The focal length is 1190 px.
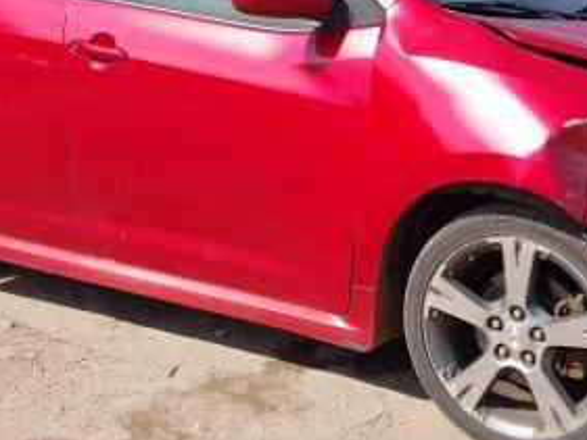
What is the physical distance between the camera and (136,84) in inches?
149

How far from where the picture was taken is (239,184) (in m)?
3.61

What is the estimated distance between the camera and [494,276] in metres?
3.34

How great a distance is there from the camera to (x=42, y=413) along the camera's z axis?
3713 mm

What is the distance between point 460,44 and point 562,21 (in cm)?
40

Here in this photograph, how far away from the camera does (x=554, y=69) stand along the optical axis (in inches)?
122

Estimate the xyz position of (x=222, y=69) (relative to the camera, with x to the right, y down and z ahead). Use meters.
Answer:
(-0.21, -0.45, 3.59)

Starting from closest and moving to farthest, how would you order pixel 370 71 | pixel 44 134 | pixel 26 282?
pixel 370 71
pixel 44 134
pixel 26 282

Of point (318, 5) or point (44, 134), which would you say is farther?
point (44, 134)

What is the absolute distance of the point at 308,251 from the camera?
3546 millimetres

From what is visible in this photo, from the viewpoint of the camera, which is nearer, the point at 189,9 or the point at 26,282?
the point at 189,9

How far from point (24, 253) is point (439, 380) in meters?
1.67

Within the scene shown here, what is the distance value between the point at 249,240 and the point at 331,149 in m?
0.44

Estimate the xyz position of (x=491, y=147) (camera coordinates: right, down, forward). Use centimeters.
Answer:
(52, -19, 308)

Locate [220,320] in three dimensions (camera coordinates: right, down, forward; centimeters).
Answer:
(-26, 36, 440)

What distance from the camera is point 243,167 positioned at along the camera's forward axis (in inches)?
141

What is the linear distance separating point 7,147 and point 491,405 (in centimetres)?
191

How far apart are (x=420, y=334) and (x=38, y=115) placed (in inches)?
60.2

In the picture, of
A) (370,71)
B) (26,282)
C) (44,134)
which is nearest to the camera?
(370,71)

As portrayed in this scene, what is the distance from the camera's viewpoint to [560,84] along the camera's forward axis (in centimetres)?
305

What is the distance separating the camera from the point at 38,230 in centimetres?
423

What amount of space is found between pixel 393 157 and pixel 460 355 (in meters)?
0.62
